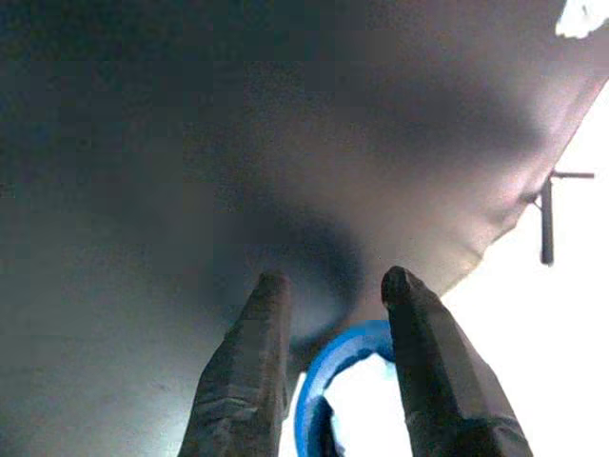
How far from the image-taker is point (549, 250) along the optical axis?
0.946 metres

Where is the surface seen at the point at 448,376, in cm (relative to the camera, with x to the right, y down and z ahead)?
(2.4, 2.5, 6.5)

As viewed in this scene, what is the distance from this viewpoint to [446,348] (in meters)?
0.071

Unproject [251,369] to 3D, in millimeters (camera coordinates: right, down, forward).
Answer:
(-9, 24, 66)

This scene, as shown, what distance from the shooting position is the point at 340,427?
63.4 cm

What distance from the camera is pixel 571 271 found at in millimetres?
909

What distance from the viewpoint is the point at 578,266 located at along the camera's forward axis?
918 millimetres

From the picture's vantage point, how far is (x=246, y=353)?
0.069m

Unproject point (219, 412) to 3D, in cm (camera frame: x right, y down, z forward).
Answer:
(-1.4, 2.9, 6.0)

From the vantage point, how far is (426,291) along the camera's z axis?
89 millimetres

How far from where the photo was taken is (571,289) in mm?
880

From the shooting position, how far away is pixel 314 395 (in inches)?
23.44
